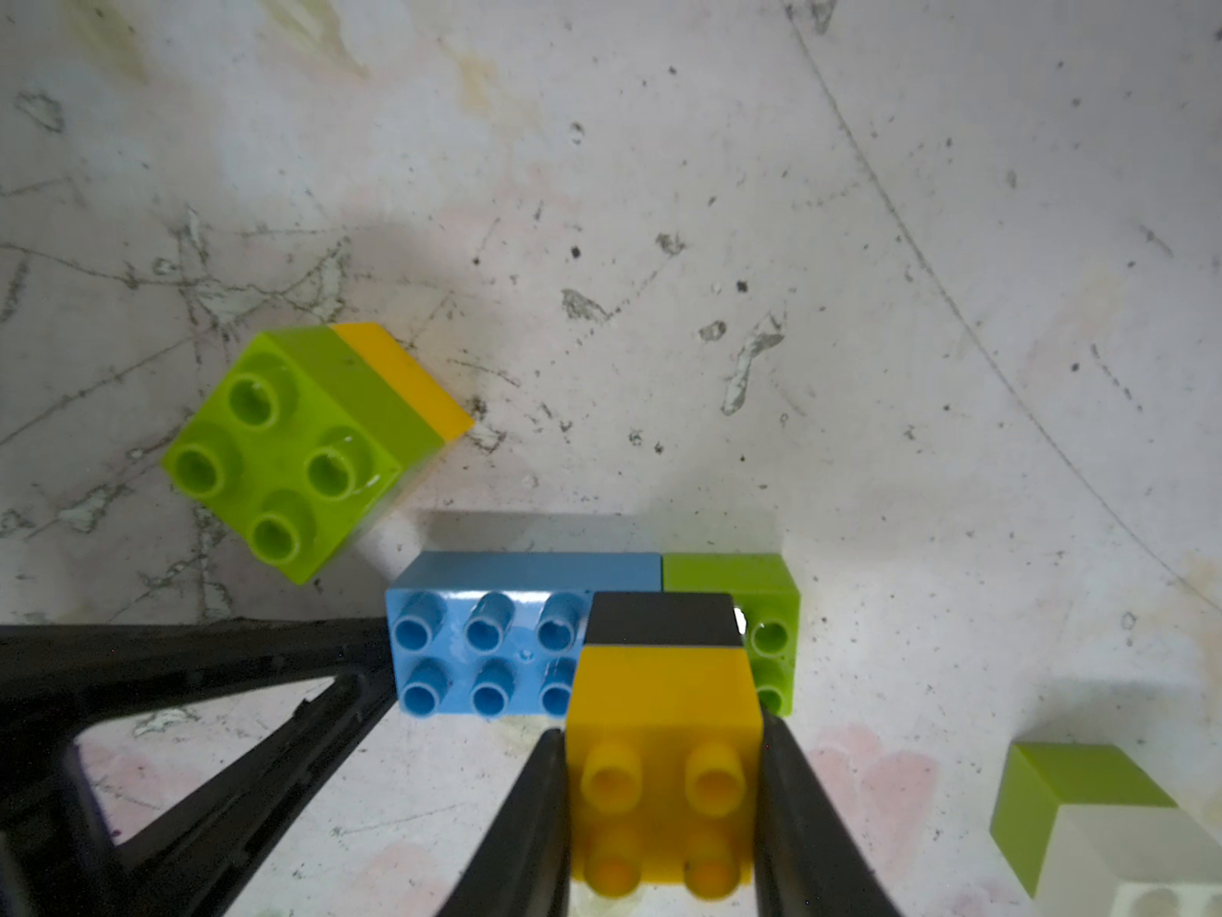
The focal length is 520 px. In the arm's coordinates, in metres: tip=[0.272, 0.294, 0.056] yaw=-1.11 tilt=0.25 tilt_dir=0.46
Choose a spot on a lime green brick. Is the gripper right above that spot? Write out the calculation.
Lime green brick: at (769, 613)
Going straight down, the gripper lands at: (657, 757)
Offset right in the image ≈ 0.026 m
Offset up in the image ≈ 0.013 m
Image right, in the arm's axes = (cos(yaw), sin(yaw)) = (cos(-1.11), sin(-1.11)) = (0.445, -0.896)
Image up, in the arm's axes = (-sin(yaw), cos(yaw)) = (0.896, 0.445)
Move = offset right * image right + offset up * image up = 0.026 * (0.445, -0.896) + 0.013 * (0.896, 0.445) = (0.023, -0.018) m
Goal = tip + move = (0.272, 0.294) + (0.023, -0.018) = (0.295, 0.276) m
Length of the move = sqrt(0.023^2 + (-0.018)^2) = 0.029 m
Lined up (within 0.02 m)? 0.029 >= 0.02, so no
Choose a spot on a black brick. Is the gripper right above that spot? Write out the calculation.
Black brick: at (661, 619)
Going straight down, the gripper lands at: (657, 757)
Offset right in the image ≈ 0.000 m
Offset up in the image ≈ 0.019 m
Image right, in the arm's axes = (cos(yaw), sin(yaw)) = (cos(-1.11), sin(-1.11)) = (0.445, -0.896)
Image up, in the arm's axes = (-sin(yaw), cos(yaw)) = (0.896, 0.445)
Move = offset right * image right + offset up * image up = 0.000 * (0.445, -0.896) + 0.019 * (0.896, 0.445) = (0.017, 0.008) m
Goal = tip + move = (0.272, 0.294) + (0.017, 0.008) = (0.289, 0.302) m
Length of the move = sqrt(0.017^2 + 0.008^2) = 0.019 m
Lined up (within 0.02 m)? 0.019 < 0.02, so yes
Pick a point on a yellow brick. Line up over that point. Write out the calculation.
Yellow brick: at (666, 701)
Going straight down, the gripper lands at: (657, 757)
Offset right in the image ≈ 0.002 m
Offset up in the image ≈ 0.016 m
Image right, in the arm's axes = (cos(yaw), sin(yaw)) = (cos(-1.11), sin(-1.11)) = (0.445, -0.896)
Image up, in the arm's axes = (-sin(yaw), cos(yaw)) = (0.896, 0.445)
Move = offset right * image right + offset up * image up = 0.002 * (0.445, -0.896) + 0.016 * (0.896, 0.445) = (0.015, 0.005) m
Goal = tip + move = (0.272, 0.294) + (0.015, 0.005) = (0.287, 0.299) m
Length of the move = sqrt(0.015^2 + 0.005^2) = 0.016 m
Lined up before moving (within 0.02 m)? 0.016 < 0.02, so yes
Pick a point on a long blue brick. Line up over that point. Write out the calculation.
Long blue brick: at (497, 637)
Going straight down, the gripper lands at: (657, 757)
Offset right in the image ≈ -0.037 m
Offset up in the image ≈ 0.007 m
Image right, in the arm's axes = (cos(yaw), sin(yaw)) = (cos(-1.11), sin(-1.11)) = (0.445, -0.896)
Image up, in the arm's axes = (-sin(yaw), cos(yaw)) = (0.896, 0.445)
Move = offset right * image right + offset up * image up = -0.037 * (0.445, -0.896) + 0.007 * (0.896, 0.445) = (-0.010, 0.036) m
Goal = tip + move = (0.272, 0.294) + (-0.010, 0.036) = (0.262, 0.330) m
Length of the move = sqrt((-0.010)^2 + 0.036^2) = 0.037 m
Lined up before moving (within 0.02 m)? 0.037 >= 0.02, so no
